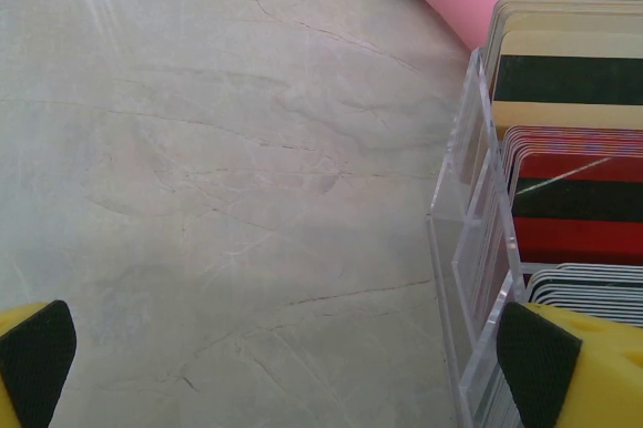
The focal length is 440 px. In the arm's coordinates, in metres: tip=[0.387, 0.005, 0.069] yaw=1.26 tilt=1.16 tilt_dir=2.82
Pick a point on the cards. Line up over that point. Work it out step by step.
Cards: pixel (571, 173)
Where the gripper would land: (283, 388)
Gap right in the image ≈ 0.070 m
Gap up in the image ≈ 0.033 m
Image right, in the arm's axes = (cos(yaw), sin(yaw)) = (cos(1.26), sin(1.26)) = (0.306, 0.952)
Image up, in the arm's axes = (-sin(yaw), cos(yaw)) = (-0.952, 0.306)
Move = gap right × image right + gap up × image up = 0.070 × (0.306, 0.952) + 0.033 × (-0.952, 0.306) = (-0.010, 0.077) m
Target = tip + move = (0.387, 0.005) + (-0.010, 0.077) = (0.377, 0.082) m
Distance to move = √((-0.010)² + 0.077²) = 0.078 m
Lined up before the move (within 0.02 m)? 0.078 ≥ 0.02, so no
